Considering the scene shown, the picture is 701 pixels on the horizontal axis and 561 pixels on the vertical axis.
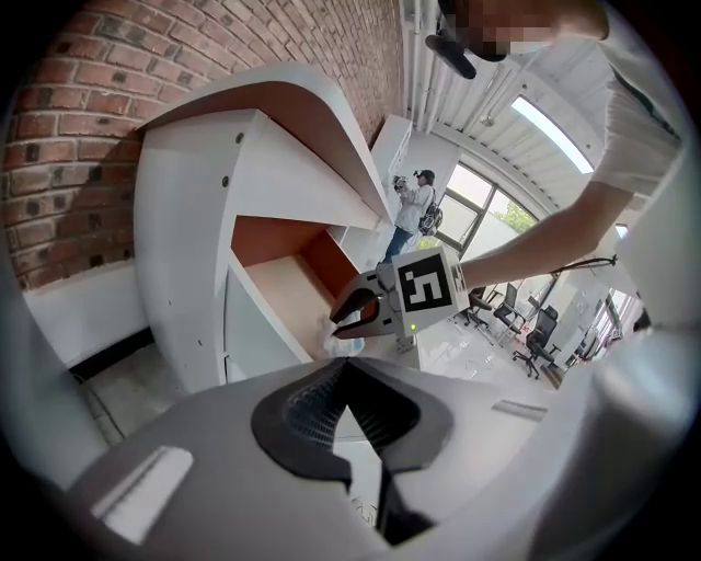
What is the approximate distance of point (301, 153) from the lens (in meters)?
0.134

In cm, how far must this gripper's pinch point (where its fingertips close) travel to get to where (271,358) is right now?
9.2

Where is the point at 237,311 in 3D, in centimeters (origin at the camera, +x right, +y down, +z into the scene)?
(-10.6, 3.0, 14.3)

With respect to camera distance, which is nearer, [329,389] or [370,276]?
[329,389]

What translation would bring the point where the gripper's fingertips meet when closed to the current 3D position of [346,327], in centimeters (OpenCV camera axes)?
(-0.9, 1.5, 13.2)

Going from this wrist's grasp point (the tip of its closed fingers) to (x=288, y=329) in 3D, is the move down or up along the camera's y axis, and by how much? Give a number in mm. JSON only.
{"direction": "down", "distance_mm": 29}

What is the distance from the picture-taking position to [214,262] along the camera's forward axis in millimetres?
117

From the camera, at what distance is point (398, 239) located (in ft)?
6.694

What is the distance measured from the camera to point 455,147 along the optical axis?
2166 millimetres

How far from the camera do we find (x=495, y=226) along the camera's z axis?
258.5cm

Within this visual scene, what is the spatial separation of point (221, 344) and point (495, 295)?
3597 millimetres

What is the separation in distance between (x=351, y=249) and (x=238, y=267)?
826mm

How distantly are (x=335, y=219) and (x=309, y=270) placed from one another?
162 mm

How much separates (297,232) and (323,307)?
0.579 ft

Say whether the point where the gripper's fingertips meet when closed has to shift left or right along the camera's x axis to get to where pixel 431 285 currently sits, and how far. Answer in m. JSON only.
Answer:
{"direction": "right", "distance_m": 0.069}

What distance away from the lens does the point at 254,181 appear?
11.0 cm

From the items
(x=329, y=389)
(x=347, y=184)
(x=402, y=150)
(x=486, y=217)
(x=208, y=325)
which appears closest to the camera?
(x=329, y=389)

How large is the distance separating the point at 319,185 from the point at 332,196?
5.1 cm

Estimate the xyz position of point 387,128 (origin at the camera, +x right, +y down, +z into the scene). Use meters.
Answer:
(0.420, -1.602, 1.371)

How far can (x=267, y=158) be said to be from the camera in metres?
0.106

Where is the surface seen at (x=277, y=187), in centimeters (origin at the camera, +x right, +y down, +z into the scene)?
(-6.4, -8.6, 13.7)

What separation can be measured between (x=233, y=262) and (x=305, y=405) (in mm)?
133

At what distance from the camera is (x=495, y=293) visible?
2408 mm

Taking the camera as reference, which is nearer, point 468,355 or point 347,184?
point 347,184

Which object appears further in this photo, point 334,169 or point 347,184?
point 347,184

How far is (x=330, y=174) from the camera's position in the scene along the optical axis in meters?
0.201

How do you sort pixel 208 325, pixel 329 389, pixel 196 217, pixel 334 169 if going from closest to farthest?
pixel 329 389 < pixel 196 217 < pixel 208 325 < pixel 334 169
